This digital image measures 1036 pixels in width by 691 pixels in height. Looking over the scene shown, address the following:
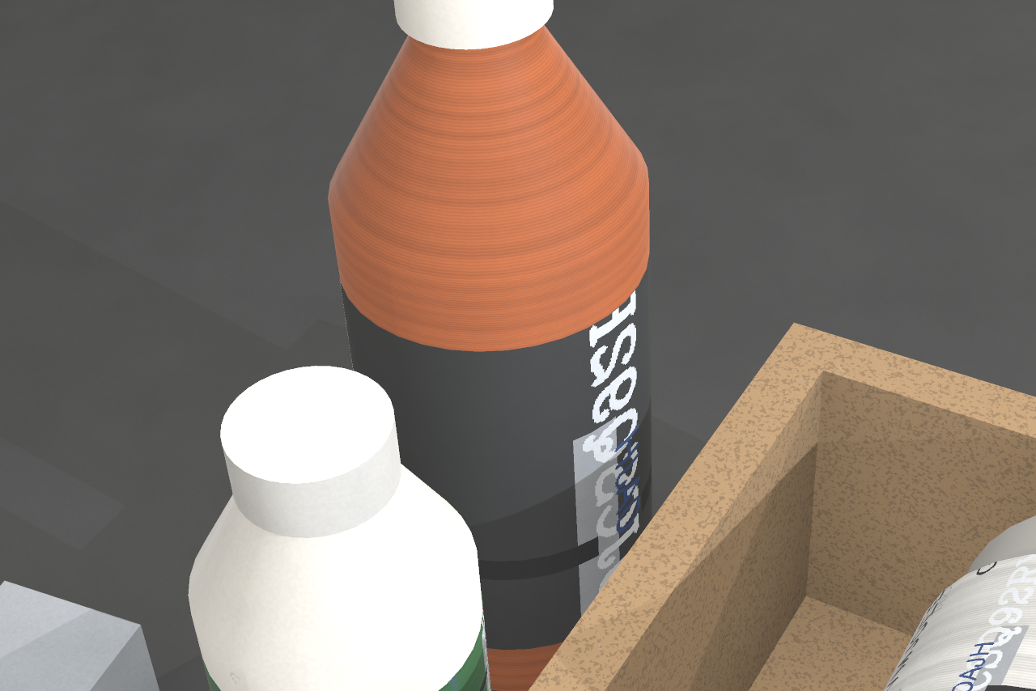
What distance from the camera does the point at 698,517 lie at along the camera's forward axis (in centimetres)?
35.0

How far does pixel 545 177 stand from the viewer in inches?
13.18

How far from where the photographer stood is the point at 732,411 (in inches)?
14.68

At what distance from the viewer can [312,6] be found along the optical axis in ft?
2.207

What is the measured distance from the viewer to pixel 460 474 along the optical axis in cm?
37.0

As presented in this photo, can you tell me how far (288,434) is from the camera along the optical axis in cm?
30.3

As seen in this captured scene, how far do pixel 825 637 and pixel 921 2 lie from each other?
0.313 meters

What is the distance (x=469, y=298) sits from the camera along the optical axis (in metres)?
0.339

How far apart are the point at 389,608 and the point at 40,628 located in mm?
122

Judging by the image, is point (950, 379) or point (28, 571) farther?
point (28, 571)

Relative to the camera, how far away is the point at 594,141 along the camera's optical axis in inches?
13.48

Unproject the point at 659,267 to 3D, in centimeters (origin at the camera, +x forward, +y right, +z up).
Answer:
(53.7, 4.3, 2.4)

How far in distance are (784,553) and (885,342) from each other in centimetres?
12.5

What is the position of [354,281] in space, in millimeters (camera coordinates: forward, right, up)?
(354, -33, 13)

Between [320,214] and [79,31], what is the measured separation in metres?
0.162

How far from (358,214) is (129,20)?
0.360 m

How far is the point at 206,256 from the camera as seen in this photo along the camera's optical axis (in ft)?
1.815

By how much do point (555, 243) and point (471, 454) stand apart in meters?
0.053

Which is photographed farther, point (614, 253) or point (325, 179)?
point (325, 179)

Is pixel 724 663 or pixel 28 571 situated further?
pixel 28 571

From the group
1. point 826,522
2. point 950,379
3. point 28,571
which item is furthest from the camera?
point 28,571

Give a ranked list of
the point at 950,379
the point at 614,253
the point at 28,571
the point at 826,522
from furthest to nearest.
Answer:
the point at 28,571 > the point at 826,522 > the point at 950,379 > the point at 614,253

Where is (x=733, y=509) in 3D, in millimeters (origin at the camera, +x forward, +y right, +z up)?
(354, 43, -33)
